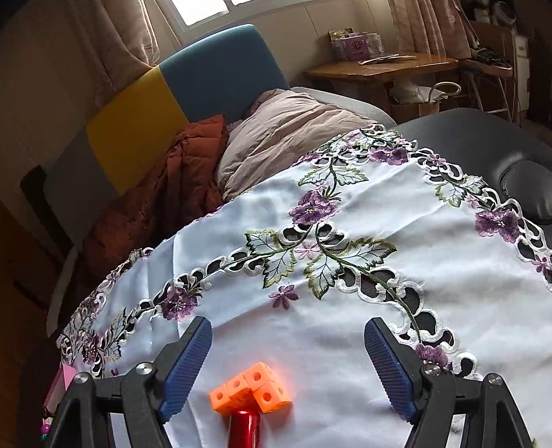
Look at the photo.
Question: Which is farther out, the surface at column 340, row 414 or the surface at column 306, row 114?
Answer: surface at column 306, row 114

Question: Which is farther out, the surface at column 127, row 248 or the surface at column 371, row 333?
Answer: surface at column 127, row 248

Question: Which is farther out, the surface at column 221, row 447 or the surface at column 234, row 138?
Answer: surface at column 234, row 138

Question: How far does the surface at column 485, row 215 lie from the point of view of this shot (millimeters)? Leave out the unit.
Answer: 195

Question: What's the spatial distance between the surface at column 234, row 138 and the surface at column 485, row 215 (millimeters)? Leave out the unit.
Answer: 590

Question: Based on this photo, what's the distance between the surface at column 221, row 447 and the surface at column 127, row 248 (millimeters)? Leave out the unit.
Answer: 546

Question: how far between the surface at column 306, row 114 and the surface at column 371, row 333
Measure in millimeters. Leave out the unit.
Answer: 495

